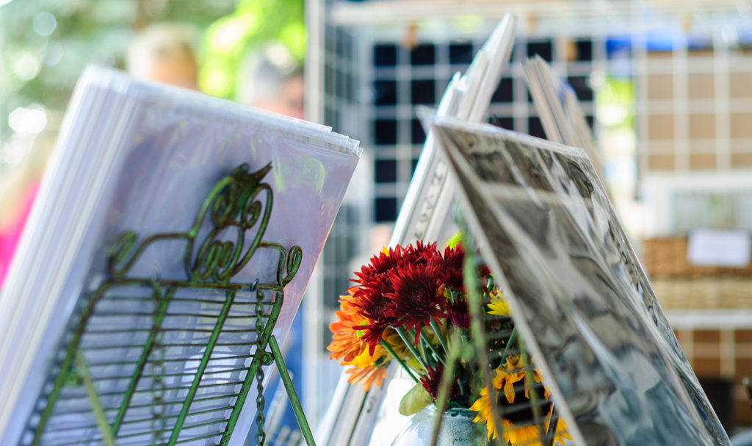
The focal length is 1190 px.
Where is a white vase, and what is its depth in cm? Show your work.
Position in the image: (446, 433)
Edges: (397, 435), (474, 427)
Size in the image = sqrt((474 - 397)^2 + (435 - 427)^2) = 77 px
Physical size: about 8.1 cm
Depth = focal length * physical size / size in the image = 1190 * 8.1 / 77 = 125.2 cm
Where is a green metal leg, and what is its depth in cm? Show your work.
Position in the image: (94, 400)
Edges: (76, 351), (111, 445)
Size in the image = sqrt((111 - 76)^2 + (445 - 351)^2) = 100 px
Physical size: about 8.4 cm
Depth = focal length * physical size / size in the image = 1190 * 8.4 / 100 = 100.0 cm
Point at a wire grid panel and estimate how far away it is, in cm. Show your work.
Position in the image: (161, 364)
Edges: (41, 437), (278, 295)
Size in the image = sqrt((278 - 41)^2 + (437 - 295)^2) = 276 px
Physical size: about 25.2 cm
Depth = focal length * physical size / size in the image = 1190 * 25.2 / 276 = 108.7 cm
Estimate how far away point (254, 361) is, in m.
1.206
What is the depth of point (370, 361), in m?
1.351
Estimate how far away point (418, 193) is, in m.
1.604
